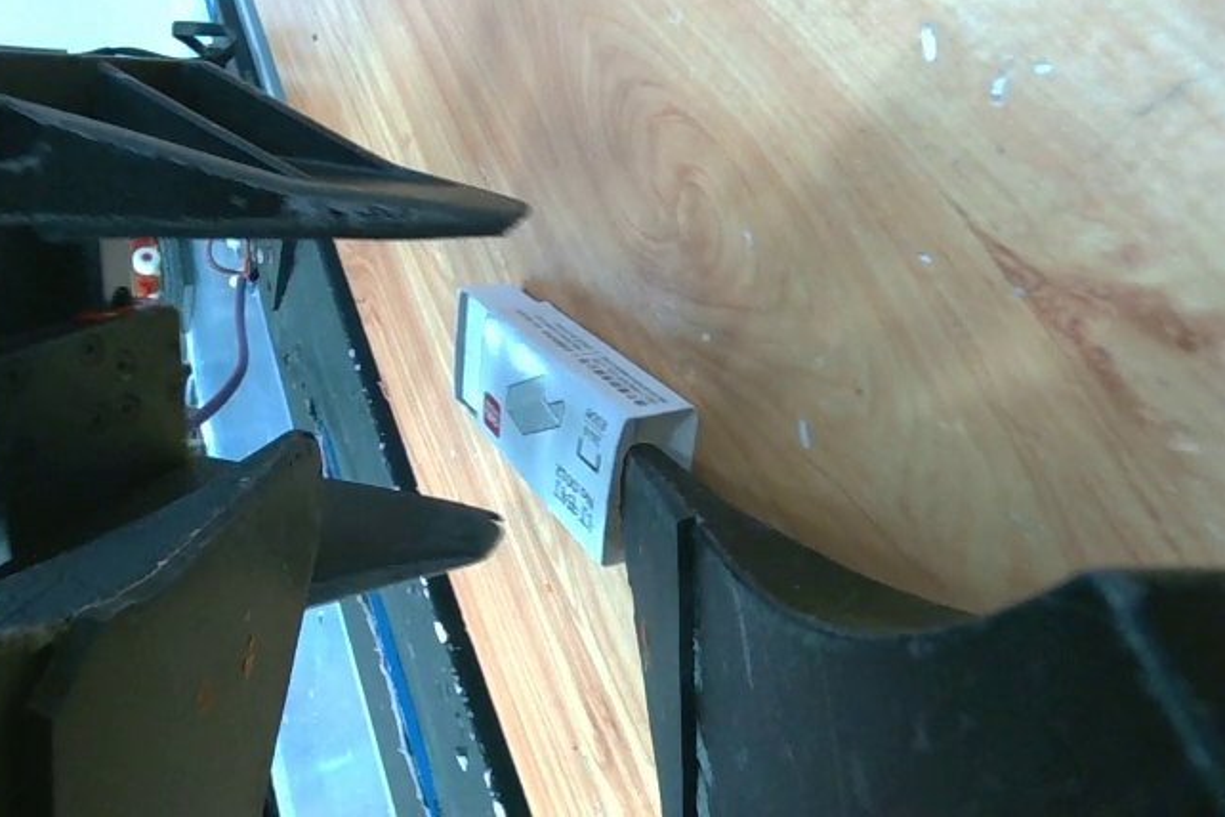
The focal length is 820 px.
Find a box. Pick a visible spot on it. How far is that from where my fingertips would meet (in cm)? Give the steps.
Where the fingertips would meet: pixel (468, 453), depth ≈ 14.9 cm
Box: pixel (567, 405), depth ≈ 15.2 cm
Ahead = object depth − fingertip depth = 15.2 − 14.9 = 0.3 cm
Right of the fingertips ≈ 1.8 cm
Down from the fingertips ≈ -0.8 cm
Total distance = √(ahead² + right² + down²) = √(0.3² + 1.8² + (-0.8)²) = 2.0 cm
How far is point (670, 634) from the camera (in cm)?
10.4
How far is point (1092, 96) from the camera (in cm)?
8.1
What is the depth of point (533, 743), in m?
0.22
